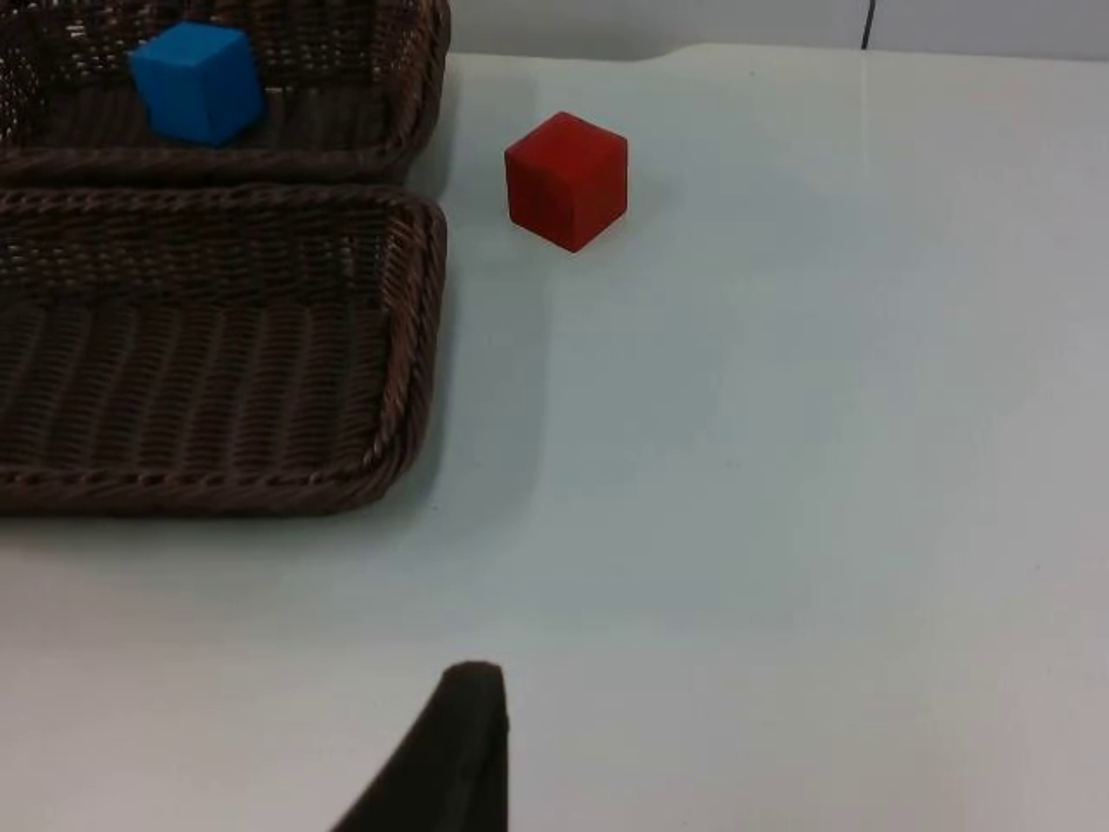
With respect to the basket at (217,351), the red cube at (567,169) is positioned to the right in the frame.
To place the blue cube at (194,73) at the red cube at (567,169), the robot would have to move it horizontally to the right in the image.
The red cube at (567,169) is the target; the vertical direction the basket at (217,351) needs to travel in the image is up.
Sliding the blue cube at (194,73) over to the basket at (217,351) would move it in the image in this vertical direction: down.
